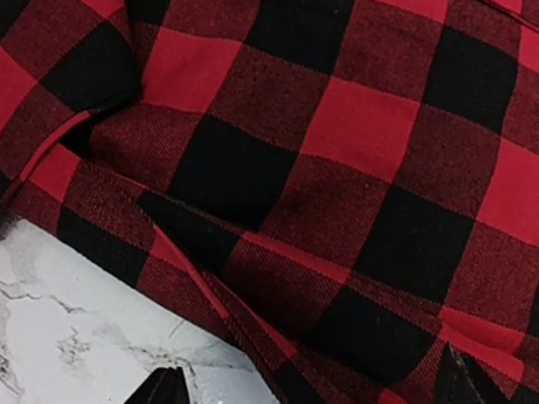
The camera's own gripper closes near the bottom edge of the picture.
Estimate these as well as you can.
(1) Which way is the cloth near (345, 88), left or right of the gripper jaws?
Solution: Easy: right.
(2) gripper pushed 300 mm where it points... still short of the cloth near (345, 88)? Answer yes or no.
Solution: No
